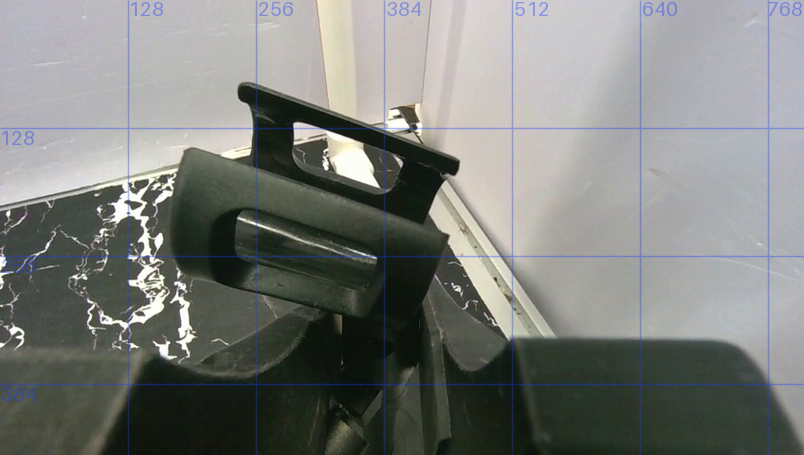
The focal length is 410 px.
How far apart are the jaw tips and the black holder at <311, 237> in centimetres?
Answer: about 7.7 cm
